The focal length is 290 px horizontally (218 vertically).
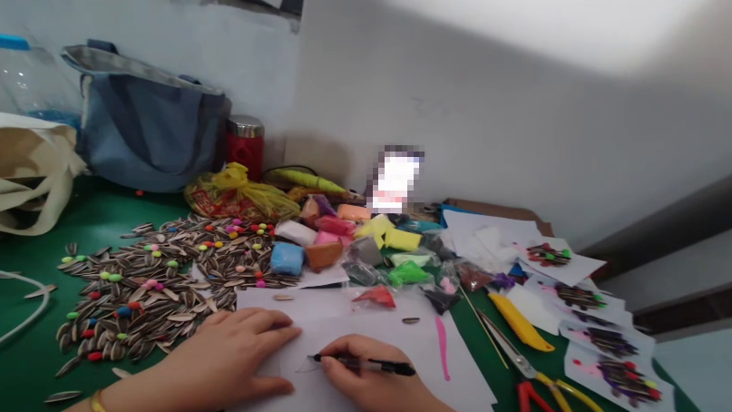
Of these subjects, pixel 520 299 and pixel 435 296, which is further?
pixel 520 299

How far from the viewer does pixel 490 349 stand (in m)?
0.384

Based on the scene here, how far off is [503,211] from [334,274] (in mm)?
471

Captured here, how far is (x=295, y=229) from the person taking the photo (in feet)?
1.467

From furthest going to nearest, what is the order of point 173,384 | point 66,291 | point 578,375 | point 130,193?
point 130,193 > point 578,375 > point 66,291 > point 173,384

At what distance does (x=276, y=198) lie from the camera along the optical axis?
1.501 ft

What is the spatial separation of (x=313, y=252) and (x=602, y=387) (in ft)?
1.534

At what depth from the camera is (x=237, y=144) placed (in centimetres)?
47.0

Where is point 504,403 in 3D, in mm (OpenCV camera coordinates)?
(169, 318, 319)

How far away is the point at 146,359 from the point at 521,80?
68.1cm

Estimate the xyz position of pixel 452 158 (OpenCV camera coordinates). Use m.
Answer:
(0.165, -0.117, 0.608)

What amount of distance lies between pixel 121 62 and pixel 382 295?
0.563 metres

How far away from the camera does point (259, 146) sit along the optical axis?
510 mm

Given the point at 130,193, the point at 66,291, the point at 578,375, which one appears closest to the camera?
the point at 66,291

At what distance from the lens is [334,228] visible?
45.9cm

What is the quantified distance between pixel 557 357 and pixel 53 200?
75.7cm

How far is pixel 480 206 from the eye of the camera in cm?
69.3

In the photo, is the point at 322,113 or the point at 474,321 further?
the point at 322,113

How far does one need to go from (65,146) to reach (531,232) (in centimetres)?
82.7

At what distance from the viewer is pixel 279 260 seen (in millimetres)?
392

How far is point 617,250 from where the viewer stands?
32.01 inches

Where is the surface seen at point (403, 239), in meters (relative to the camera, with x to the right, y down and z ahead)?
(0.066, 0.083, 0.520)
